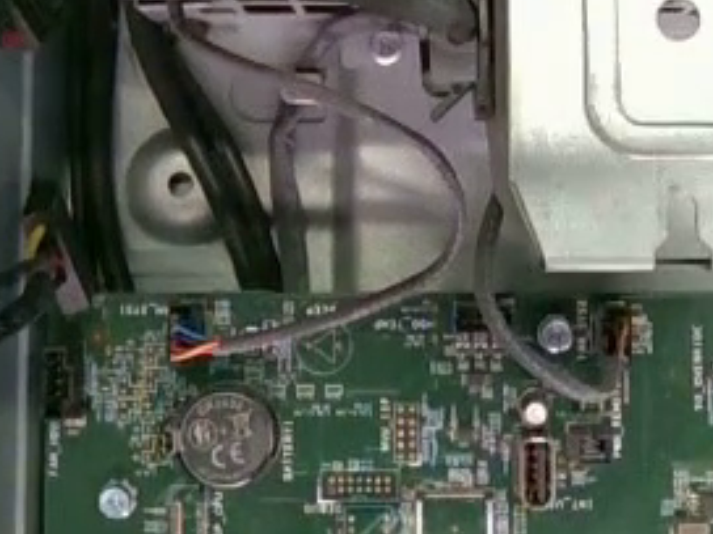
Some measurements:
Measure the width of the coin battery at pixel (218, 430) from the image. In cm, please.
2.1 centimeters
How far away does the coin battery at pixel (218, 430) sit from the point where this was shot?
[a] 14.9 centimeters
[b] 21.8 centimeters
[b] 21.8 centimeters
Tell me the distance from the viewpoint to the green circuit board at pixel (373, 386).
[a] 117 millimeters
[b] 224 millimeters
[b] 224 millimeters
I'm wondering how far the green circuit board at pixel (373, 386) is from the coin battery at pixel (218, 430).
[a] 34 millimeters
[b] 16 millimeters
[a] 34 millimeters
